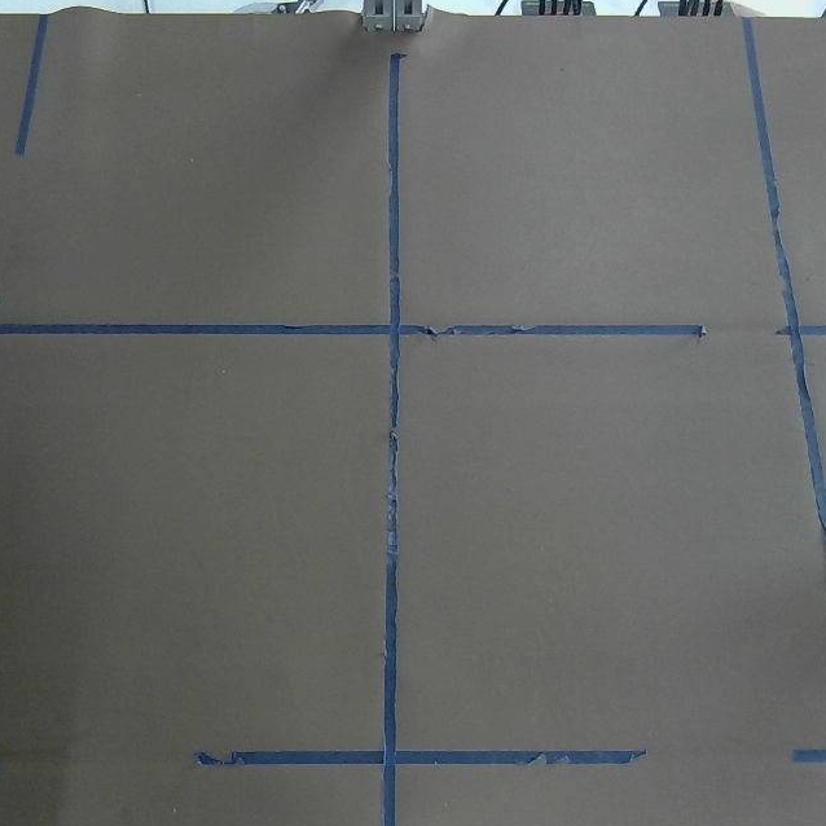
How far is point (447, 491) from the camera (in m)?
0.844
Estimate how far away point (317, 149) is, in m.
0.975
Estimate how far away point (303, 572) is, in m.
0.812
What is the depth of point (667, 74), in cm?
102.0
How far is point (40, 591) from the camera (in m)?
0.801
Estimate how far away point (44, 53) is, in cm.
101.6
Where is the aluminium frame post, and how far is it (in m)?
(392, 1), 0.990 m
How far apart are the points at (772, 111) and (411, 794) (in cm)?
80.6
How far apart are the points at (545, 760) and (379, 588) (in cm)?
20.3
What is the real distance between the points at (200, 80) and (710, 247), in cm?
59.0
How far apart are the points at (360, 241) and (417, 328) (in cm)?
11.8
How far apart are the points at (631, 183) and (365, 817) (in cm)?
68.7
